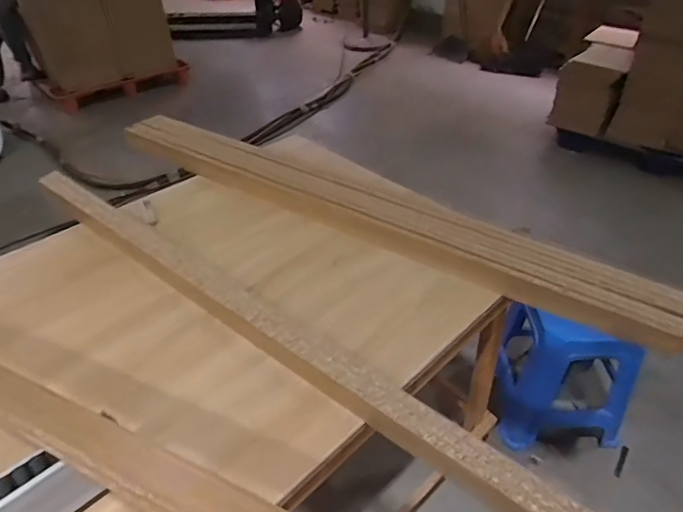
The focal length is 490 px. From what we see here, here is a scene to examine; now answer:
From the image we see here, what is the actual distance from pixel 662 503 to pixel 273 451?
130.9 centimetres

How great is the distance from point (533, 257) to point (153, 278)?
73.2 centimetres

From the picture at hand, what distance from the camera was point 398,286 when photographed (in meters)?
0.915

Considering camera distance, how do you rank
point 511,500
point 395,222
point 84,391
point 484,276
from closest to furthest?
1. point 511,500
2. point 84,391
3. point 484,276
4. point 395,222

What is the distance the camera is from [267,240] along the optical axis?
1042 mm

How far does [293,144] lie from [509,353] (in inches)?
40.94

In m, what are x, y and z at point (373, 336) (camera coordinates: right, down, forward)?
(0.056, 0.143, 0.864)

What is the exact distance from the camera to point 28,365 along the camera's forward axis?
83.4cm

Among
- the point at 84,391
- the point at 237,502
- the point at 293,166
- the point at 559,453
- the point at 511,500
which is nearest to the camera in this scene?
the point at 237,502

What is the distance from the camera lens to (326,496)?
140.5 cm

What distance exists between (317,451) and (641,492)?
1.234m

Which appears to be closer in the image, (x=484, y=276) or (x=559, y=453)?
(x=484, y=276)

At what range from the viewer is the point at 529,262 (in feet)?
2.927

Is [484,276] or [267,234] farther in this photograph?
[267,234]

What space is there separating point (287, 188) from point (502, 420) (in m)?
0.988

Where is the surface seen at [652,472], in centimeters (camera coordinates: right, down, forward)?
(93.0, 64.8, 142.8)

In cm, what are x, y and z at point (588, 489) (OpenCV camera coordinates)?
(74.2, 70.0, 144.2)

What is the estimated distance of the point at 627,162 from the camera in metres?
2.540

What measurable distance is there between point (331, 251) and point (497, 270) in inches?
13.07

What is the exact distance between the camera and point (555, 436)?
58.76 inches

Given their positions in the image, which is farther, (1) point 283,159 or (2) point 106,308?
(1) point 283,159

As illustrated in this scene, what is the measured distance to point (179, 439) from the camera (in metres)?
0.719

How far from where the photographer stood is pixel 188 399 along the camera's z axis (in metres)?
0.763
